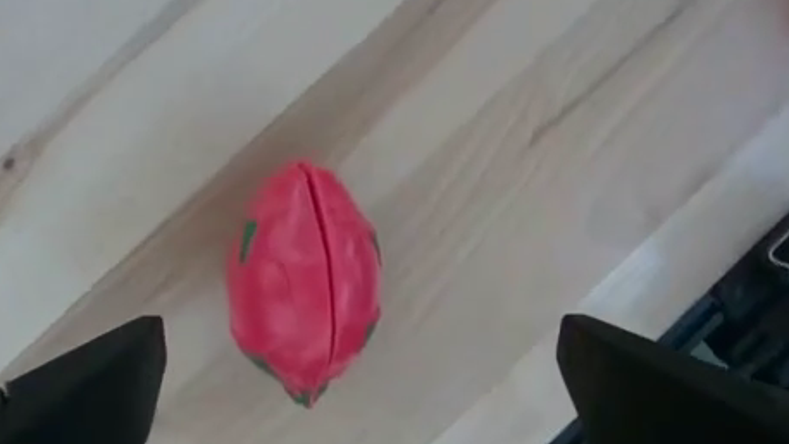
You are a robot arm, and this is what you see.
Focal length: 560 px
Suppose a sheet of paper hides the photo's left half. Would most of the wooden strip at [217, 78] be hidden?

Yes.

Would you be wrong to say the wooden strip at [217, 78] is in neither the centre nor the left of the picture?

Yes.

